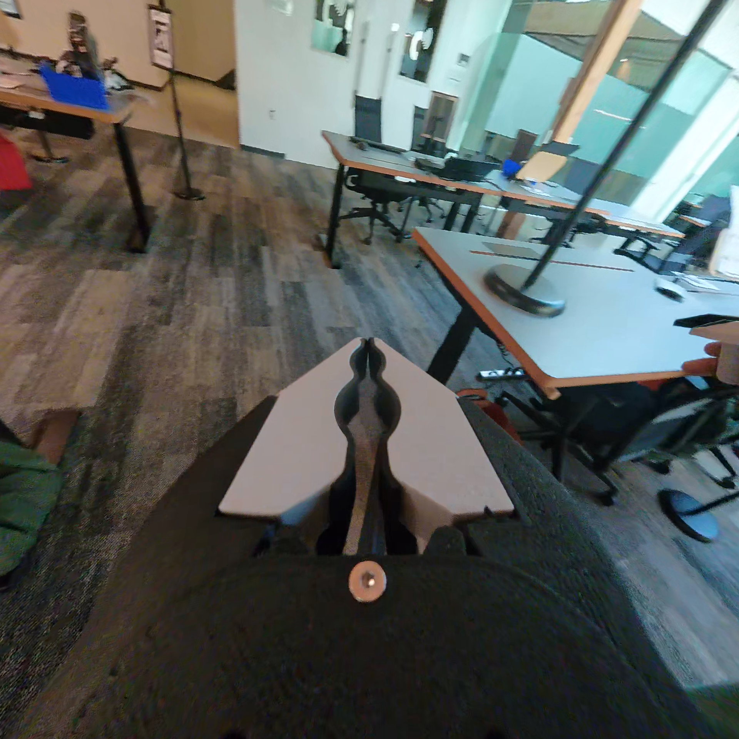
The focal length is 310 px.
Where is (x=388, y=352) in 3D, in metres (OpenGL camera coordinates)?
(0.007, 0.006, -0.118)

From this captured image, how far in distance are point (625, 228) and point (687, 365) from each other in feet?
12.154

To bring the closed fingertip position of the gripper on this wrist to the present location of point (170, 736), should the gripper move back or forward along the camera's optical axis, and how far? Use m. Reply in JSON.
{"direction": "back", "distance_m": 0.116}

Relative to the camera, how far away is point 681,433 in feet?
3.910

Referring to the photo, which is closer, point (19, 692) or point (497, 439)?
point (497, 439)

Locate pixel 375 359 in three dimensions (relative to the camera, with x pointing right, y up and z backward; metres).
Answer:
(0.002, 0.004, -0.121)

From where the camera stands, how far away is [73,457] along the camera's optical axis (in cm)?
105.6

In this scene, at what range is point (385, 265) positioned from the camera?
269.2cm

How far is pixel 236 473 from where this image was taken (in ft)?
0.237

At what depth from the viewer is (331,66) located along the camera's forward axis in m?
3.769

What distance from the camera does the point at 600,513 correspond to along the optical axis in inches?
55.08

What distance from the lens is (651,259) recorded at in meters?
2.907

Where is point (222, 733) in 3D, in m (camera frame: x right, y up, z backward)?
(-0.017, -0.043, -0.037)

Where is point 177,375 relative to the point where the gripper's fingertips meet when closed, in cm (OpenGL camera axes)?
(-86.3, -4.1, -123.9)

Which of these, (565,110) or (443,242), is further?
(565,110)

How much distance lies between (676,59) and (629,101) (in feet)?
19.311

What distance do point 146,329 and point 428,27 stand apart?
16.082ft

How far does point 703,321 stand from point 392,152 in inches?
104.19

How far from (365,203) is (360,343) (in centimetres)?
417.4

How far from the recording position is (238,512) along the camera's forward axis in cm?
6.4

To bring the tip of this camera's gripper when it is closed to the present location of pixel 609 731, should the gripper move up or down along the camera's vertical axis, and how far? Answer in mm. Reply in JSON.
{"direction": "down", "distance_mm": 58}

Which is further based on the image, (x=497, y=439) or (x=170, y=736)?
(x=497, y=439)

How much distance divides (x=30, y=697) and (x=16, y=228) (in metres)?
2.373

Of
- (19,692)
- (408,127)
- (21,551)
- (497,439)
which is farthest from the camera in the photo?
(408,127)

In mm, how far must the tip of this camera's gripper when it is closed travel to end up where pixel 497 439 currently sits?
85

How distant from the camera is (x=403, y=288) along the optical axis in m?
2.478

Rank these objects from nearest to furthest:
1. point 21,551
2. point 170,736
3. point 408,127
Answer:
point 170,736, point 21,551, point 408,127
